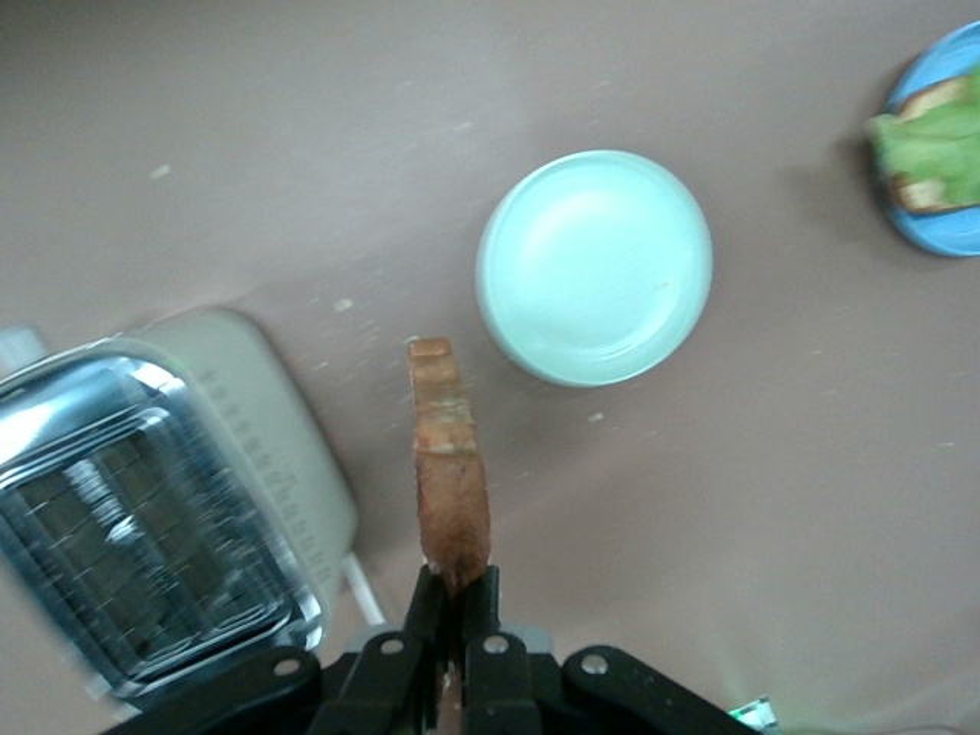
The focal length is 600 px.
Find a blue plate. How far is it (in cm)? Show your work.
Location: (593, 264)
Edges: (486, 322), (702, 214)
Size in the image = √((702 − 486)² + (322 − 214)²) = 241 px
Physical size ≈ 21.0 cm
Depth = focal length × physical size ÷ size in the image = 600 × 21.0 ÷ 241 = 52.3 cm
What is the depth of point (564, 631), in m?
0.617
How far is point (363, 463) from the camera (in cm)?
55.1
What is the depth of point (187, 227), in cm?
48.9
